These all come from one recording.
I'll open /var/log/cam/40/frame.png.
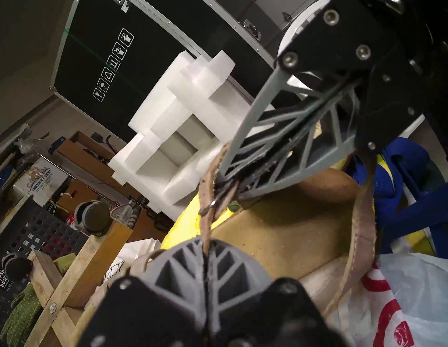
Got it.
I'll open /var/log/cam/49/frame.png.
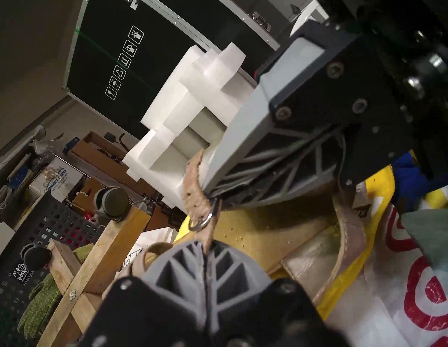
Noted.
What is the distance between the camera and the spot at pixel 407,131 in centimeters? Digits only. 7.4
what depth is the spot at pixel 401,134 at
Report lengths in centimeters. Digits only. 7.4
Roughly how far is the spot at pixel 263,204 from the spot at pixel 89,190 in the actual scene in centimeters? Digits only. 227.2
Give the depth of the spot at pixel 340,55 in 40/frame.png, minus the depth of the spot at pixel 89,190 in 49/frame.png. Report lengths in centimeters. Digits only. -191.1
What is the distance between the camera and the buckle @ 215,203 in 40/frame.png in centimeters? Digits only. 10.7
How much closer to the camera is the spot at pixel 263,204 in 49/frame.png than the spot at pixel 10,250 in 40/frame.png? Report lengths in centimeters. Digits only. 37.0
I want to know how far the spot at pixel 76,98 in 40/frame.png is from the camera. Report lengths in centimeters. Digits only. 128.3
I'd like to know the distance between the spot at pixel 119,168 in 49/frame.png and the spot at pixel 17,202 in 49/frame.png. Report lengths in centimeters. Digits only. 116.2
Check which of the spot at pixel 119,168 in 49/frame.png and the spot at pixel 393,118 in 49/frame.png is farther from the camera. spot at pixel 119,168 in 49/frame.png
